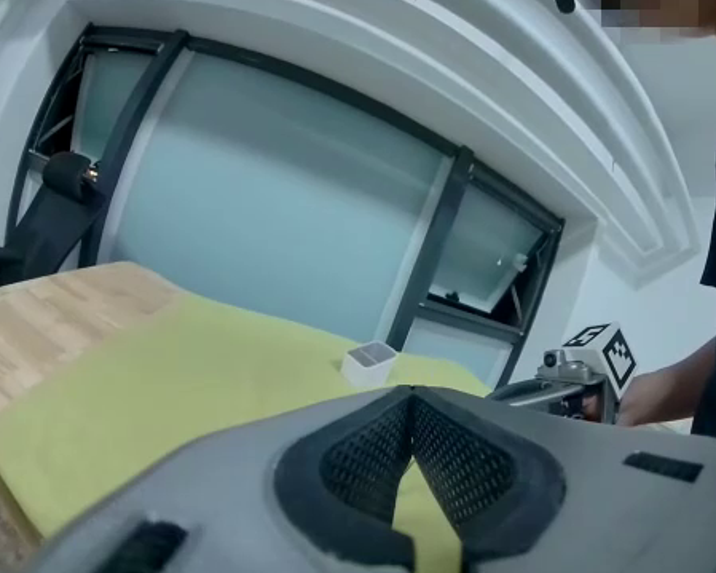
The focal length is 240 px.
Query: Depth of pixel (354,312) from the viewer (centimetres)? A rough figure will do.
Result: Pixel (354,312) sits about 126 cm away.
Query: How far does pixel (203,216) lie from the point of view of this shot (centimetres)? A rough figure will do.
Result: Around 106 cm.
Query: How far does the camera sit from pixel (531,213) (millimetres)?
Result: 1192 mm or so.
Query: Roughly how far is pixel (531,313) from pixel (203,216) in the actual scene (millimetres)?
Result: That's roughly 1953 mm.
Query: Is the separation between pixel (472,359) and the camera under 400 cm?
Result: yes
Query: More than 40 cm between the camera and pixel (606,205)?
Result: yes
